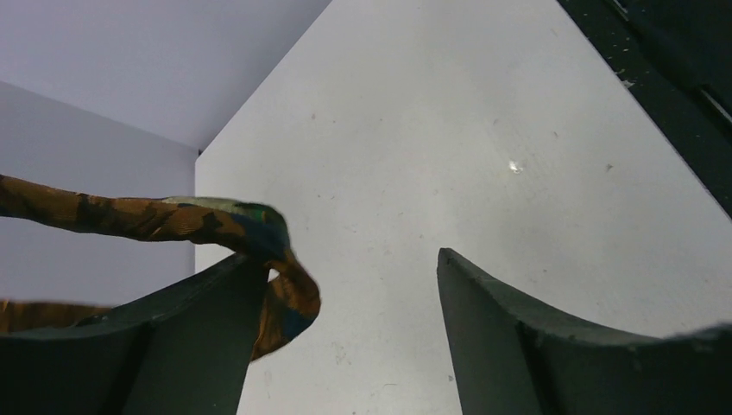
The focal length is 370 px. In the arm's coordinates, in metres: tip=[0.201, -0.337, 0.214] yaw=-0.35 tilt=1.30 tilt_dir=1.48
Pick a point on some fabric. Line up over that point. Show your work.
Fabric: pixel (240, 225)
Spot straight below the gripper: (535, 294)
Offset right in the picture ≈ -0.005 m
Offset up in the picture ≈ 0.003 m
Picture right, in the arm's axes = (cos(yaw), sin(yaw)) = (cos(-0.35), sin(-0.35)) = (0.939, -0.343)
Picture up, in the arm's axes = (-sin(yaw), cos(yaw)) = (0.343, 0.939)
Move = offset right · picture right + offset up · picture up = -0.005 · (0.939, -0.343) + 0.003 · (0.343, 0.939) = (-0.004, 0.005) m
New position = tip + move = (0.201, -0.337) + (-0.004, 0.005) = (0.197, -0.332) m
Length of the move = √((-0.004)² + 0.005²) = 0.006 m
Already lined up (within 0.02 m)? 0.006 < 0.02, so yes
